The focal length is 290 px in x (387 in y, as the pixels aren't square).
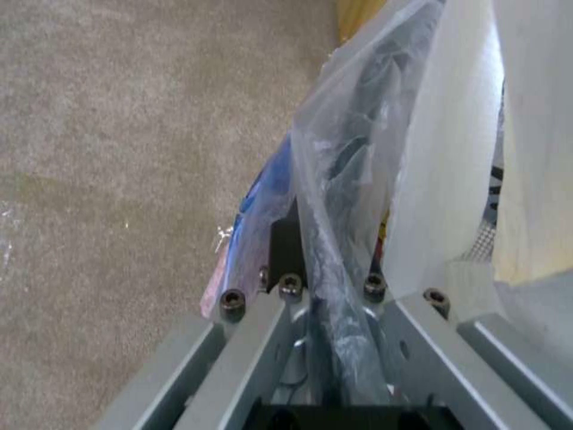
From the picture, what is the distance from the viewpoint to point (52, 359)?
0.368 meters

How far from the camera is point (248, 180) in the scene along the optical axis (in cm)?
56.1

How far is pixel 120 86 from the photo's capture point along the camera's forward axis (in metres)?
0.548

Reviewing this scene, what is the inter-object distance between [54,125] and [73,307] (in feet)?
0.798

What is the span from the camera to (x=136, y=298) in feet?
1.394

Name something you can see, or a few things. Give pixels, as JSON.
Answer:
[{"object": "clear liner", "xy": [334, 197]}]

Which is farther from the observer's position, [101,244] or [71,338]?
[101,244]

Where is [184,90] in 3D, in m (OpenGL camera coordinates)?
(-0.209, 0.191, -0.592)

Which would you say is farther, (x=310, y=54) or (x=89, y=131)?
(x=310, y=54)

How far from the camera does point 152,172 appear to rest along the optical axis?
0.504 m

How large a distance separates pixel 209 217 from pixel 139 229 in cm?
11.2

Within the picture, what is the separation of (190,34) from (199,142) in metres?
0.233

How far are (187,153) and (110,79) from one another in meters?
0.184

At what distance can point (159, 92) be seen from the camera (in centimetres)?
57.2

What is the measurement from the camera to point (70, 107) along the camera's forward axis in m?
0.500

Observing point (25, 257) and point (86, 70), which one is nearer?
point (25, 257)

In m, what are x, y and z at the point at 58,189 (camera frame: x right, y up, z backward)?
(-0.351, 0.030, -0.444)

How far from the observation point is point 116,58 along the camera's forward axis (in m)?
0.569
